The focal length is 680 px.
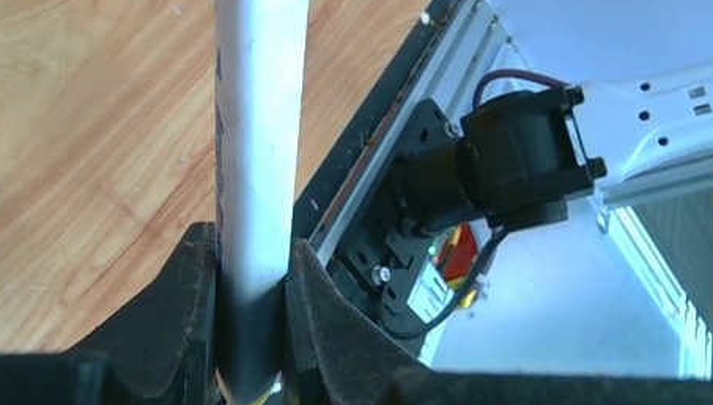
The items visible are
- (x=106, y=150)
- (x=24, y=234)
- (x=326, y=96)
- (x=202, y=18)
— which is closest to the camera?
(x=24, y=234)

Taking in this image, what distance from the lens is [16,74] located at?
32.8cm

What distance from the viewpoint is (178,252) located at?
0.397 feet

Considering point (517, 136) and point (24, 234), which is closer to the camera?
point (24, 234)

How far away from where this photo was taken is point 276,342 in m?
0.122

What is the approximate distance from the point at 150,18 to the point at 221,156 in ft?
1.112

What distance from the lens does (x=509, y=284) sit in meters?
0.636

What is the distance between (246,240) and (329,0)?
0.471m

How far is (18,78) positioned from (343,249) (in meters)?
0.242

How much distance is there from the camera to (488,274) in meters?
0.613

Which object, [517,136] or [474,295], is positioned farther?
[474,295]

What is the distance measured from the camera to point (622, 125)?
17.08 inches

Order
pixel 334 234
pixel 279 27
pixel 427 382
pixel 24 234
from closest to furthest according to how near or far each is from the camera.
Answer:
1. pixel 427 382
2. pixel 279 27
3. pixel 24 234
4. pixel 334 234

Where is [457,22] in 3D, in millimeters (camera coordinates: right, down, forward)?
(99, -182, 698)

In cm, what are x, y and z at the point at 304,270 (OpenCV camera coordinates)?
(-0.9, 1.1, 11.5)

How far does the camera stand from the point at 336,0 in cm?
55.4

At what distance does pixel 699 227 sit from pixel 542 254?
3572 mm

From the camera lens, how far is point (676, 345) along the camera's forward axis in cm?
88.7

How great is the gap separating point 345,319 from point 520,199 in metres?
0.374

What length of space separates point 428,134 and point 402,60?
3.03 inches

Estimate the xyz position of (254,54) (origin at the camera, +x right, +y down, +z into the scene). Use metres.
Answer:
(-0.013, -0.019, 0.086)

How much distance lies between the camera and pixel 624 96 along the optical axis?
0.436 metres

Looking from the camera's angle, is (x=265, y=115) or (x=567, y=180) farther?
(x=567, y=180)
